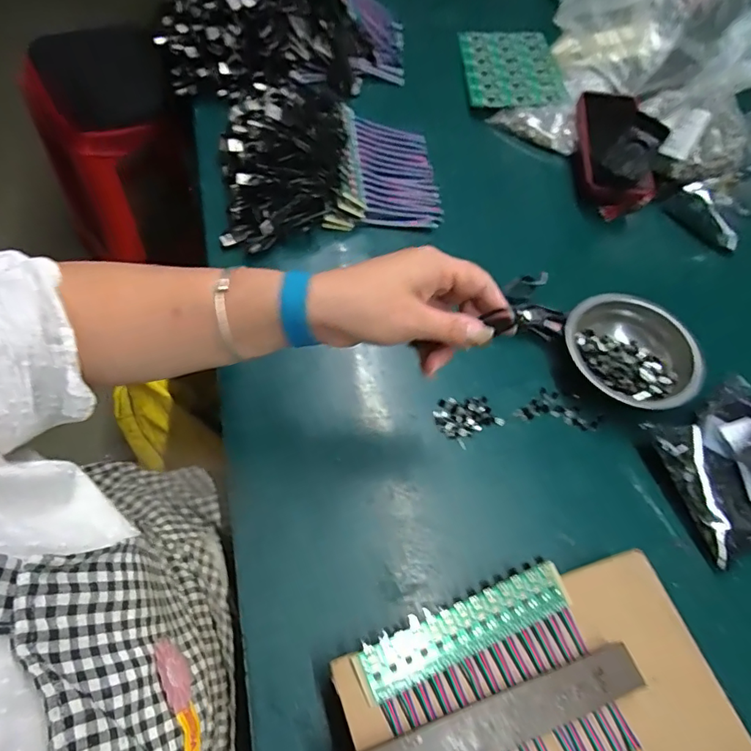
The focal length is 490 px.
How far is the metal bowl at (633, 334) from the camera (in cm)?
48.6
